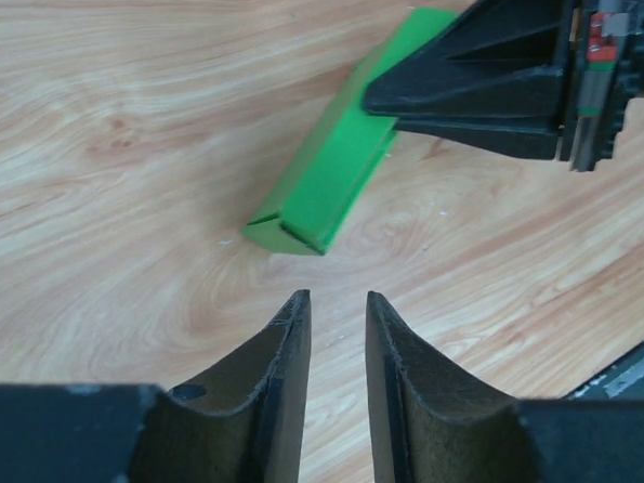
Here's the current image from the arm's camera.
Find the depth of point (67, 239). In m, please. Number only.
0.245

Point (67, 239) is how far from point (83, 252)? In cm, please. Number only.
1.0

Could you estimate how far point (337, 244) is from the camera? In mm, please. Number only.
288

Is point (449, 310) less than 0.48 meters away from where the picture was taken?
yes

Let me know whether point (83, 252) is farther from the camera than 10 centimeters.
yes

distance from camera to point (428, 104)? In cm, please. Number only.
18.2

